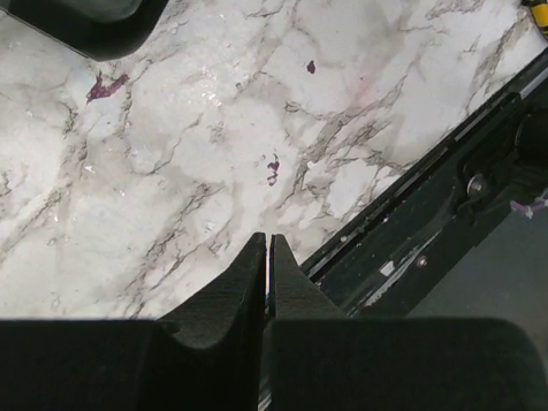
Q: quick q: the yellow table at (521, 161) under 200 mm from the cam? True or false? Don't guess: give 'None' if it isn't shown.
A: None
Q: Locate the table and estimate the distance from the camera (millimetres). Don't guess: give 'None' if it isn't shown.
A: (205, 135), 314 mm
